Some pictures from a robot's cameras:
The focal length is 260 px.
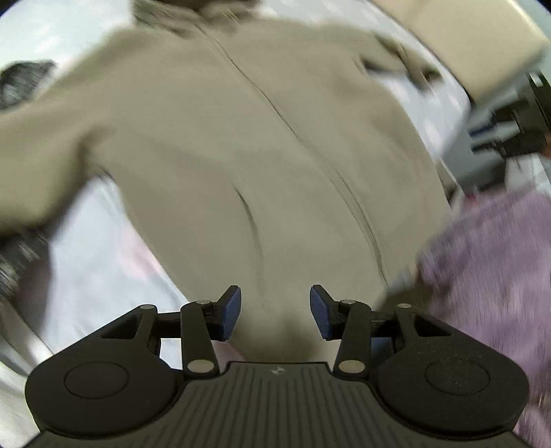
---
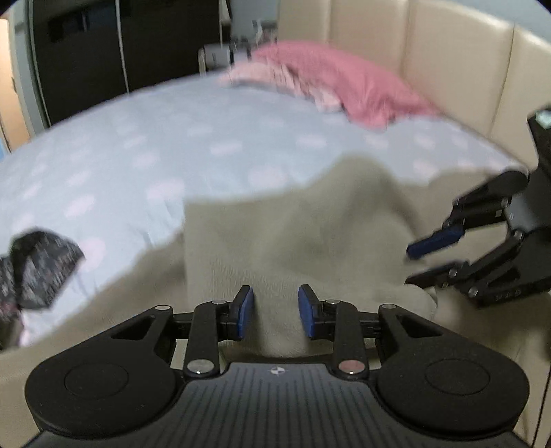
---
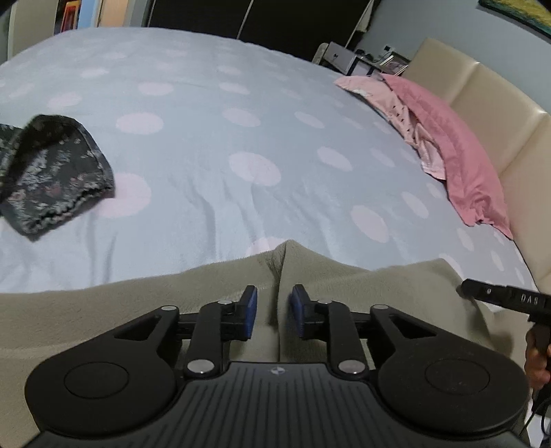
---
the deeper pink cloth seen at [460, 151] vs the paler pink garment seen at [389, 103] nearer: deeper pink cloth
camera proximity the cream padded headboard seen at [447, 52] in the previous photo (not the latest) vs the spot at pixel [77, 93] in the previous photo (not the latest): cream padded headboard seen at [447, 52] in the previous photo (not the latest)
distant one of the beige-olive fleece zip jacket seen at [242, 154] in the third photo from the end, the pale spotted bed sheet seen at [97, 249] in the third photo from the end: beige-olive fleece zip jacket
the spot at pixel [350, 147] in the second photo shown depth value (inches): 21.6
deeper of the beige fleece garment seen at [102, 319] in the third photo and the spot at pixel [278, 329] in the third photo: spot at pixel [278, 329] in the third photo
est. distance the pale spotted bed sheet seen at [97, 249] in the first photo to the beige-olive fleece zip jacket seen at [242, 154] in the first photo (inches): 8.3
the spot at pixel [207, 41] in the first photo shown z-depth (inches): 14.0
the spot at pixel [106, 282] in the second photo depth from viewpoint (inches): 10.6
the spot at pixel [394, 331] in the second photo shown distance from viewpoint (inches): 2.9
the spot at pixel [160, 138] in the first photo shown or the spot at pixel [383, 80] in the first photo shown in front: spot at pixel [160, 138] in the first photo shown
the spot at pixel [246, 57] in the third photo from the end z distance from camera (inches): 14.3
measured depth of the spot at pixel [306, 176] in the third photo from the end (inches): 12.9
